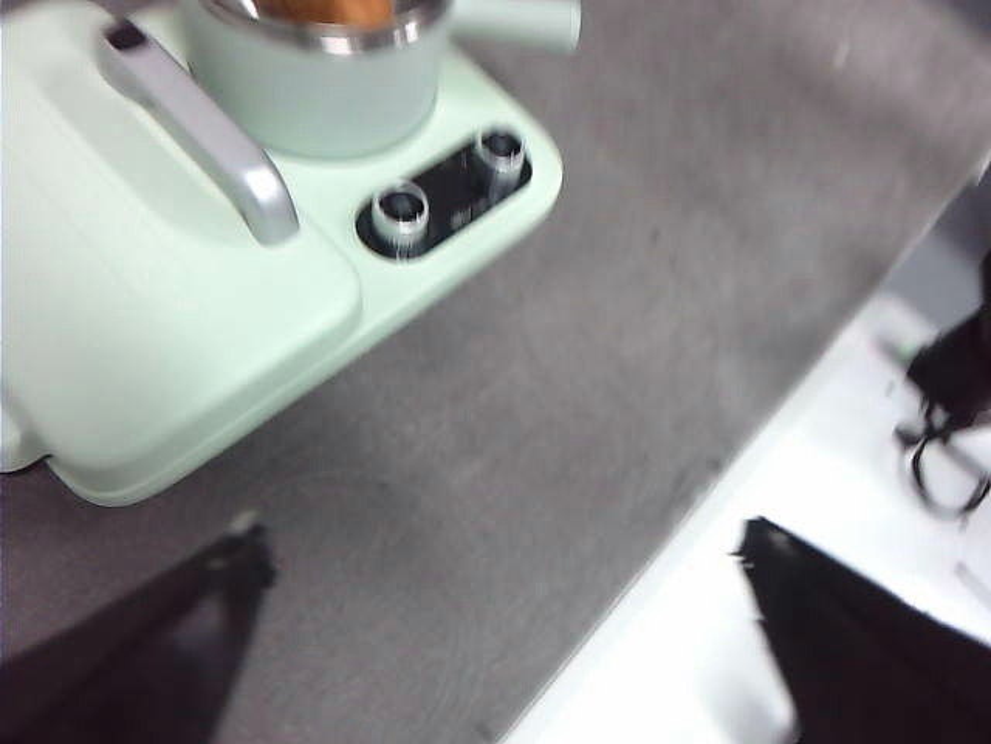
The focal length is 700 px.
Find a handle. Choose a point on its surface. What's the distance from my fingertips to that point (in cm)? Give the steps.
Where the fingertips would meet: at (512, 541), depth ≈ 12.3 cm
Handle: at (140, 68), depth ≈ 34.6 cm
Forward = object depth - fingertip depth = 34.6 - 12.3 = 22.3 cm
Right of the fingertips ≈ -18.1 cm
Down from the fingertips ≈ -17.8 cm
Straight-line distance = √(forward² + right² + down²) = √(22.3² + (-18.1)² + (-17.8)²) = 33.8 cm
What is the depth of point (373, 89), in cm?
39.0
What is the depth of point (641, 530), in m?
0.44
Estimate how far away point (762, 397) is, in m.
0.50
